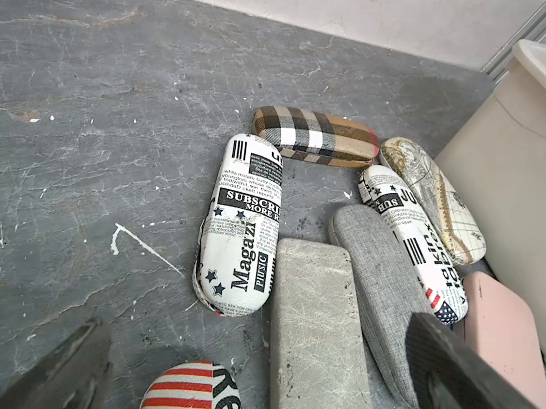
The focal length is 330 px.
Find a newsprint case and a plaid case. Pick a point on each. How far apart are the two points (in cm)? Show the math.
Newsprint case: at (242, 226), depth ≈ 26.6 cm
Plaid case: at (315, 136), depth ≈ 36.1 cm
Offset across the image ≈ 10.7 cm
Depth offset = 36.1 - 26.6 = 9.5 cm
Total distance = sqrt(offset across the image^2 + depth offset^2) = sqrt(10.7^2 + 9.5^2) = 14.3 cm
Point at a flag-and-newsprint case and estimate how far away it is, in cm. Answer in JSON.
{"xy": [184, 406], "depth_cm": 18.3}
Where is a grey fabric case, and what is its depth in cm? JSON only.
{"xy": [376, 282], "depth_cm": 27.4}
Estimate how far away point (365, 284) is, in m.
0.273
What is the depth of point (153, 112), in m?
0.357
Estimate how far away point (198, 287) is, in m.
0.245
